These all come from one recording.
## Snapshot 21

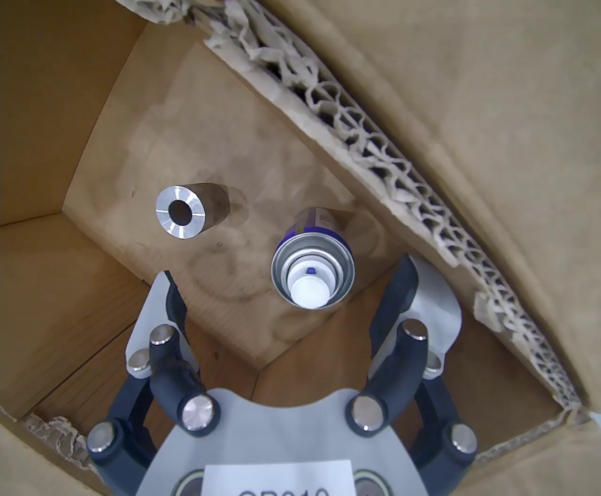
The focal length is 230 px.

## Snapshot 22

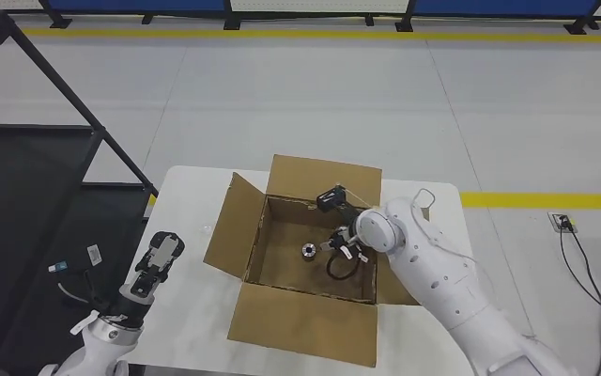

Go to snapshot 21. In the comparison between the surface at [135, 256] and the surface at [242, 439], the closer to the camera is the surface at [242, 439].
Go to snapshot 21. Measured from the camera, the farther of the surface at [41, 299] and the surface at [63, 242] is the surface at [63, 242].
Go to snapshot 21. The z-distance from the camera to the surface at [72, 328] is 18.2 centimetres.
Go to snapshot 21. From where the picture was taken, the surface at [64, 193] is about 22.7 centimetres away.
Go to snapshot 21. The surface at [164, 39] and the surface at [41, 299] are 23.0 centimetres apart.
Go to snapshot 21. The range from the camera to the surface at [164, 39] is 16.7 centimetres.
